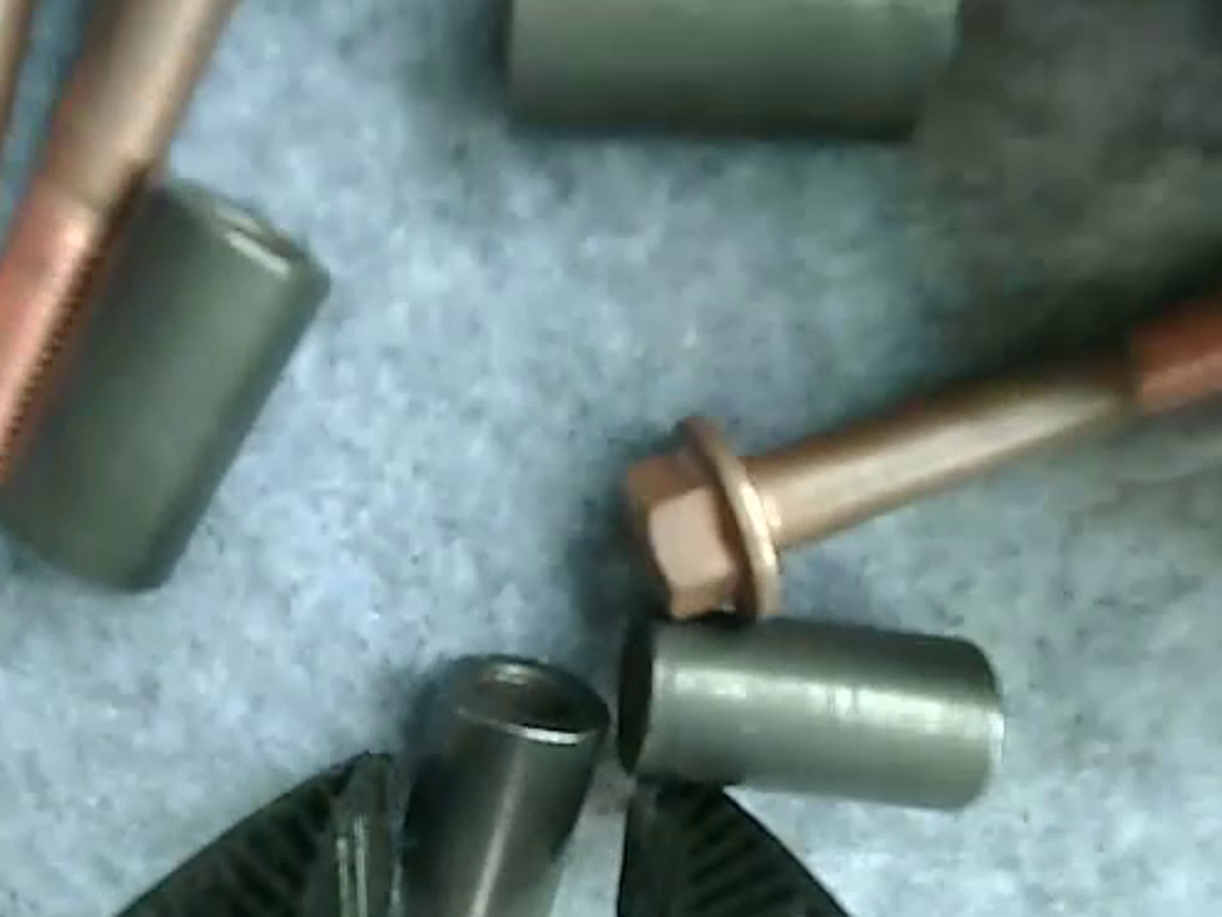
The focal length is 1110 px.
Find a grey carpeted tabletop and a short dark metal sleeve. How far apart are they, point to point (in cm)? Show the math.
Grey carpeted tabletop: at (400, 551), depth ≈ 11.6 cm
Short dark metal sleeve: at (496, 836), depth ≈ 10.9 cm
Gap across the image ≈ 3.0 cm
Depth gap = 11.6 - 10.9 = 0.7 cm
Straight-line distance = √(gap across the image² + depth gap²) = √(3.0² + 0.7²) = 3.1 cm
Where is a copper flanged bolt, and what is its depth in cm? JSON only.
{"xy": [893, 464], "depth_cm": 10.3}
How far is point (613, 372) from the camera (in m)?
0.110
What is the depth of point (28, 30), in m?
0.095
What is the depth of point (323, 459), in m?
0.113
